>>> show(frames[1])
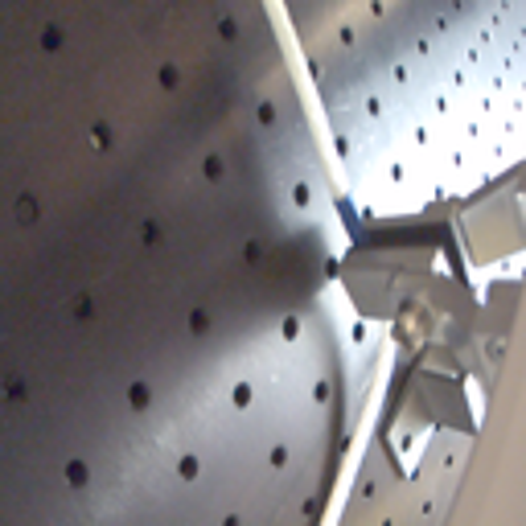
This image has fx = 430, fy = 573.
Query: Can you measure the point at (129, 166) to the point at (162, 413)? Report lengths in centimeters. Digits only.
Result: 5.4
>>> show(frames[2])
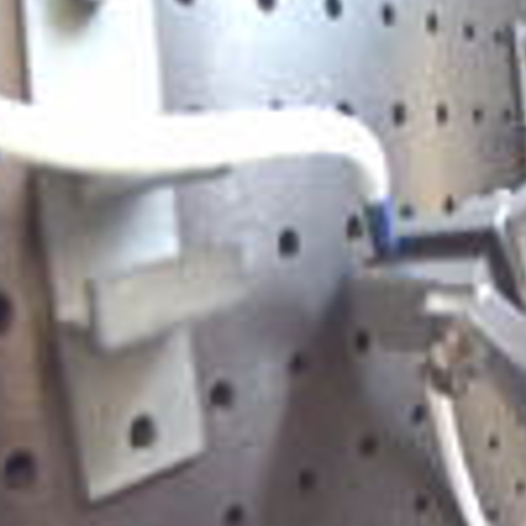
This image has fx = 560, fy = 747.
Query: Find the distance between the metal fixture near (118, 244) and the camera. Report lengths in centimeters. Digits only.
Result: 11.1
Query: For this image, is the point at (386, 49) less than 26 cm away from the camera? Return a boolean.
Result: True
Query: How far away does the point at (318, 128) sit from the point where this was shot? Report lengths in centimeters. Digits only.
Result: 10.8
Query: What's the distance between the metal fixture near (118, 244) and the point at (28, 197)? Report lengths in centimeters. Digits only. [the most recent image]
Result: 2.0
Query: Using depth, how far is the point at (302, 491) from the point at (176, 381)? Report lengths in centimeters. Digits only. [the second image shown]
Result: 5.0
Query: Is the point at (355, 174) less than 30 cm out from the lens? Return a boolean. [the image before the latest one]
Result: True
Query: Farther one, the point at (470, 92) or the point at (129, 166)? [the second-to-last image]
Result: point at (470, 92)
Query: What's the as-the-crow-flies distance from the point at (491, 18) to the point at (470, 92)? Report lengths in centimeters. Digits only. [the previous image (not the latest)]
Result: 5.9
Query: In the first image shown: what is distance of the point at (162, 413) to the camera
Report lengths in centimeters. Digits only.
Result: 12.1
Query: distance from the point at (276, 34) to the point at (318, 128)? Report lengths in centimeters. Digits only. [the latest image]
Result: 4.2
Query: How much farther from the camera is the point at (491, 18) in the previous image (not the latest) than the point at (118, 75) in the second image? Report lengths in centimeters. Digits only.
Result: 12.7
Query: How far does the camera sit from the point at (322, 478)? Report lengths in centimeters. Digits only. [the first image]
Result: 16.0
